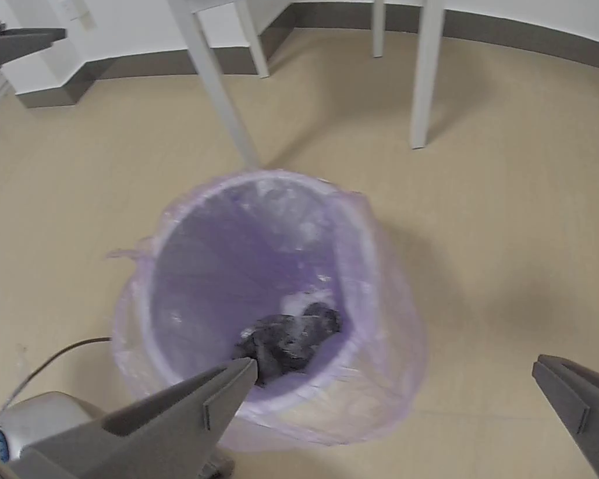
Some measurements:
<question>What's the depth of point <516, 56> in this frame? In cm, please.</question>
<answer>65 centimeters</answer>
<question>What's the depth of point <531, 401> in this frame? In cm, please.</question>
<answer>33 centimeters</answer>
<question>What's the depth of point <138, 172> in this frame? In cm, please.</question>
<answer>74 centimeters</answer>
